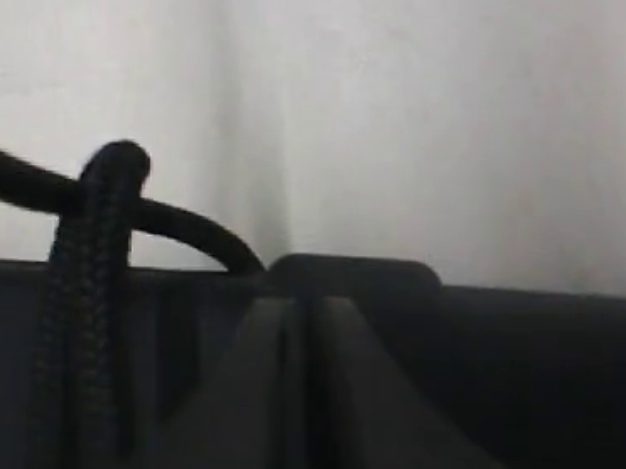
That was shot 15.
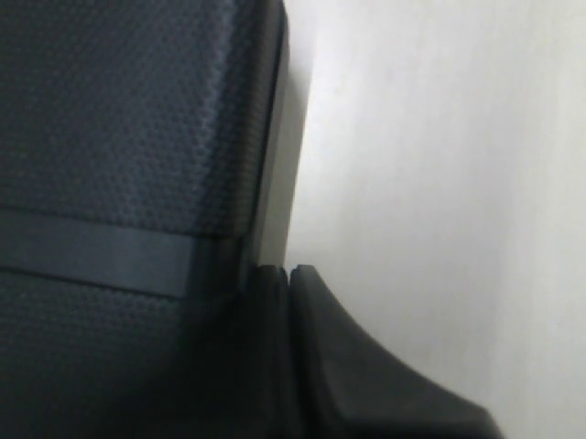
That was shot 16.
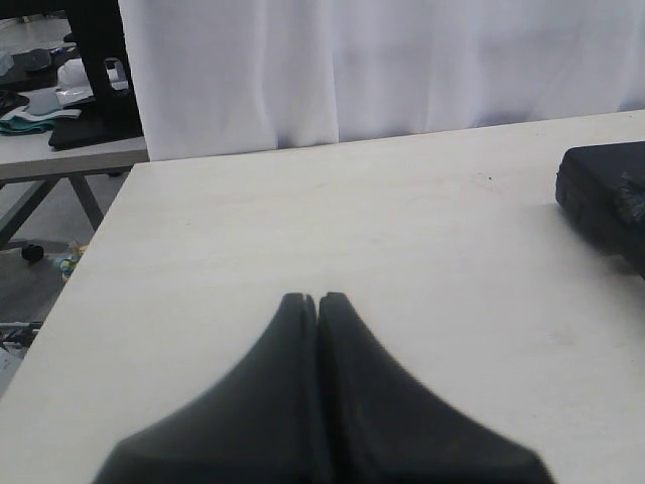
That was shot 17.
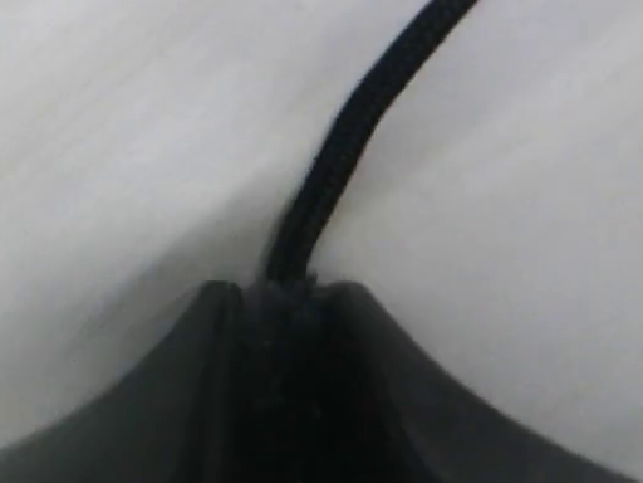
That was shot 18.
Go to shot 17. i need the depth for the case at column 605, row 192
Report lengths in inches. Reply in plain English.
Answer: Somewhere near 15.7 inches.
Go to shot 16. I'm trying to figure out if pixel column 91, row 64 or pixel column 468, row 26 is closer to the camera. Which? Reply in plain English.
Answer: Pixel column 91, row 64 is nearer the lens.
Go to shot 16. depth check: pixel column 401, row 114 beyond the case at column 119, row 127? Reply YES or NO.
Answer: YES.
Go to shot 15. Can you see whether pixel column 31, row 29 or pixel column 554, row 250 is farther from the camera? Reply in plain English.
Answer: Pixel column 31, row 29, I'd say.
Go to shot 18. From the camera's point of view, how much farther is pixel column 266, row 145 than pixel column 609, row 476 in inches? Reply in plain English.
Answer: Just about 2.5 inches.
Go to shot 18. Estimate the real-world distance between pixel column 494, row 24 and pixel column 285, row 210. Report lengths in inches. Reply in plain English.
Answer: About 2.2 inches apart.
